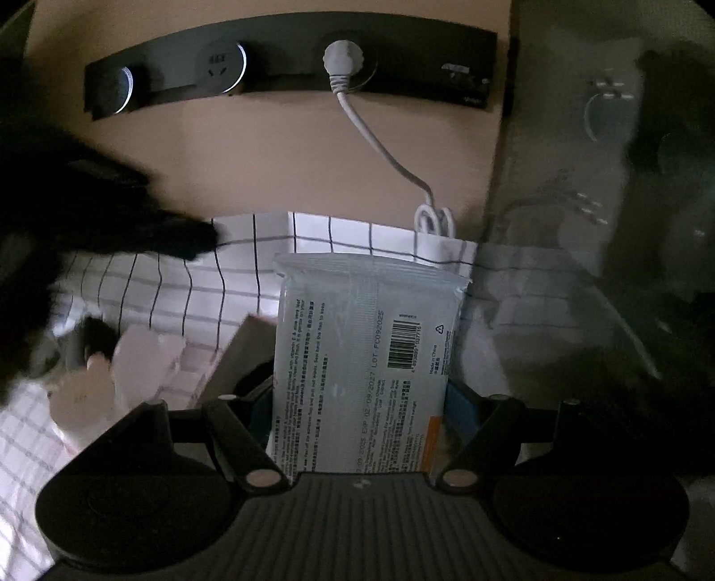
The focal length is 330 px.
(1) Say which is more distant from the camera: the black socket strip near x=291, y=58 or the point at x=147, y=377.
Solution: the point at x=147, y=377
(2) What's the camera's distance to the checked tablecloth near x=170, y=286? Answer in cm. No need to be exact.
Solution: 39 cm
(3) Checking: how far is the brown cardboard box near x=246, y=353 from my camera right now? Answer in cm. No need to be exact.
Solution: 33 cm
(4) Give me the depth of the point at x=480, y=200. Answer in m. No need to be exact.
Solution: 0.32 m
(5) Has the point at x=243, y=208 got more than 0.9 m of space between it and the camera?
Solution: no
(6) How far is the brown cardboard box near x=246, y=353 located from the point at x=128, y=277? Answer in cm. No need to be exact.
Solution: 22 cm
